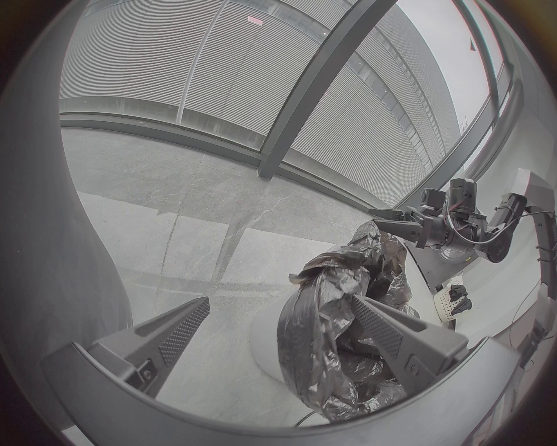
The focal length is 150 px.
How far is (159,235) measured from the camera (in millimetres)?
303

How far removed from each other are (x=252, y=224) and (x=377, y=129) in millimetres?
863

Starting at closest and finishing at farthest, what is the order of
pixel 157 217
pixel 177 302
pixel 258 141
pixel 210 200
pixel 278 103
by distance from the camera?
1. pixel 177 302
2. pixel 157 217
3. pixel 210 200
4. pixel 278 103
5. pixel 258 141

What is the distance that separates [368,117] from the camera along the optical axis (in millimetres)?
619

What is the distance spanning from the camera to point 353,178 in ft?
3.102

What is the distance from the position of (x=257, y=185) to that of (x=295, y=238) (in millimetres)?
279

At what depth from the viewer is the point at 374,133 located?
0.694 m

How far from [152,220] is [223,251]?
0.673ft

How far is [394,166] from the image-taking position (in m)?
0.912

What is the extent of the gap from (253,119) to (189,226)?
1.823 ft

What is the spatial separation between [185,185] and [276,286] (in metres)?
0.417

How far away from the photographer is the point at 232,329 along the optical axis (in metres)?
0.265

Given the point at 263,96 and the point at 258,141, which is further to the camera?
the point at 258,141

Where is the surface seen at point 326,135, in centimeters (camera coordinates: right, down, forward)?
(24.0, -45.2, 68.8)

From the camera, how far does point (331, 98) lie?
540 millimetres

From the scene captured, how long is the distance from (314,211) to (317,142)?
1.190ft

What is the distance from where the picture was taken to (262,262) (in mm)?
407

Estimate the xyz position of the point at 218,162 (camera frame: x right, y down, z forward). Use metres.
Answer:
(-0.265, -0.267, 0.599)

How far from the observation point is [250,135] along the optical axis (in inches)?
25.83

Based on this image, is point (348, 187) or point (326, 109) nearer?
point (326, 109)

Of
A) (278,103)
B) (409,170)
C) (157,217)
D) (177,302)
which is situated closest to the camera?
(177,302)

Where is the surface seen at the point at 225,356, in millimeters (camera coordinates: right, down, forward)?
(-106, 258, 223)

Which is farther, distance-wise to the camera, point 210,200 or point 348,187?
point 348,187
